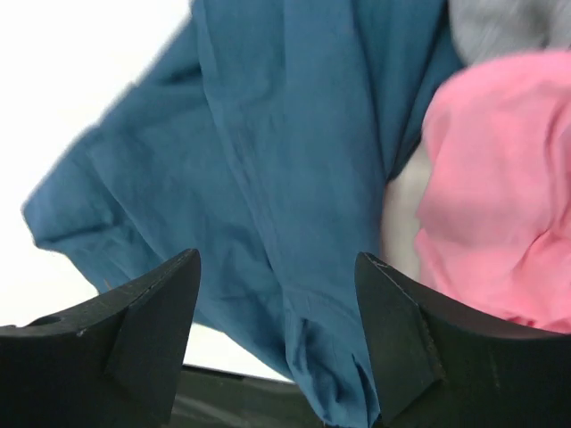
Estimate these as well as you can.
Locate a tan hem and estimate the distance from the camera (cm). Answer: tan hem not found
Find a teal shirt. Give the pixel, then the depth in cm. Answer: (268, 160), 28.3 cm
